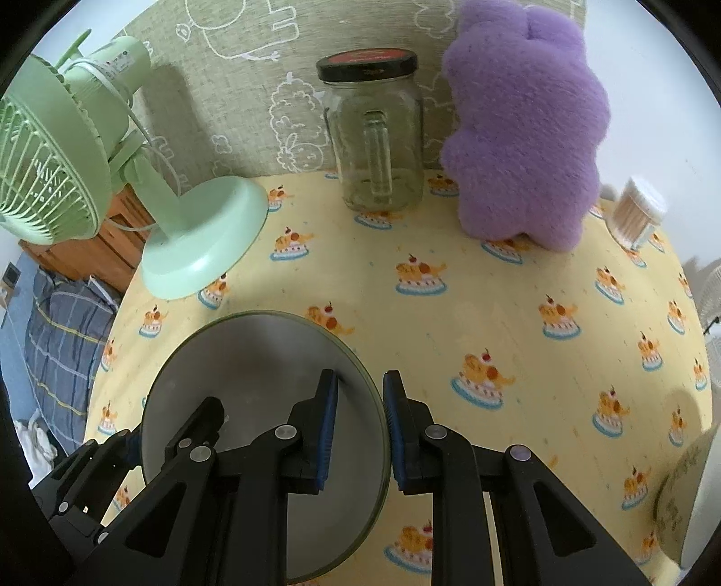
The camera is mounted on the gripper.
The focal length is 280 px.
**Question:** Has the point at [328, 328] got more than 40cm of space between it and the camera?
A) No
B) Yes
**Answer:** A) No

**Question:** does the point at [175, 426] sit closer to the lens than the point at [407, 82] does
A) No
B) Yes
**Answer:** B) Yes

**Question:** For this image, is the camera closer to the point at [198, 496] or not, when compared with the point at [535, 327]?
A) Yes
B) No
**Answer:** A) Yes

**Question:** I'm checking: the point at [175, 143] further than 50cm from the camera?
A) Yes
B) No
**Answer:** B) No

